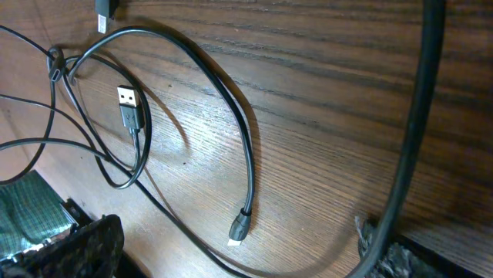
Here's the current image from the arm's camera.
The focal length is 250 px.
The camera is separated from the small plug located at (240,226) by 6 in.
